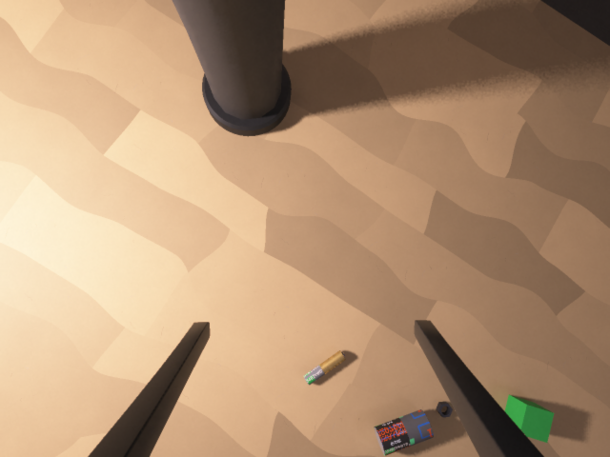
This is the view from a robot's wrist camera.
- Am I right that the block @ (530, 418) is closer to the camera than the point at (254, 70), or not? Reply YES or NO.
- NO
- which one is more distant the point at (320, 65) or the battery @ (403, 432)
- The point at (320, 65) sits farther back.
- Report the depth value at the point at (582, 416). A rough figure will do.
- That's 40 cm.
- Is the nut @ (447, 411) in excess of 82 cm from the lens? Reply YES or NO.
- NO
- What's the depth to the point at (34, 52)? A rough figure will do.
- 39 cm or so.
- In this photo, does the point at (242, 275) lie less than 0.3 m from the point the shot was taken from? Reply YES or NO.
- NO
